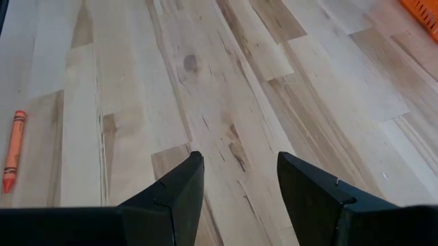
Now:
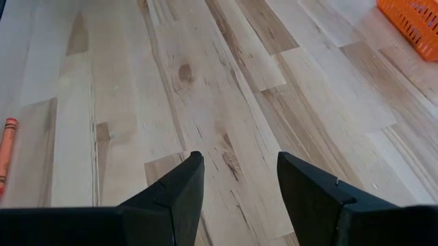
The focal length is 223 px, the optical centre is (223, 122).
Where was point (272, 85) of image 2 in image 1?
[278, 74]
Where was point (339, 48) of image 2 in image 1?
[349, 36]
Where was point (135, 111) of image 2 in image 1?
[141, 102]
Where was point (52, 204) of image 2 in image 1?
[61, 196]
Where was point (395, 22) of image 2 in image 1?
[409, 6]
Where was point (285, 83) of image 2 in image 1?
[292, 72]
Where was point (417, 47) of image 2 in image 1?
[432, 33]
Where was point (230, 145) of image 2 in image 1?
[237, 136]
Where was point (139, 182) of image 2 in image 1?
[146, 173]
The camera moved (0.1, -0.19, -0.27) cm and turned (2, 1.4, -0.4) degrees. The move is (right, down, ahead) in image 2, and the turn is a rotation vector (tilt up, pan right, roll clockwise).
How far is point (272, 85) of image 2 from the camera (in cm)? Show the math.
Same point in image 1: (278, 74)
Lens distortion: small
With the camera's turn undone = (278, 74) rotated by (-2, -1.4, 0.4) degrees = (272, 83)
Disparity in y = 83 - 85 = -2 px, too small to triangulate
Estimated depth ≈ 26.0 cm
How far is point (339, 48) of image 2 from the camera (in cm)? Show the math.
Same point in image 1: (349, 36)
Lens distortion: small
With the camera's turn undone = (349, 36) rotated by (-2, -1.4, 0.4) degrees = (341, 47)
Disparity in x = 341 - 339 = 2 px, too small to triangulate
Estimated depth ≈ 28.6 cm
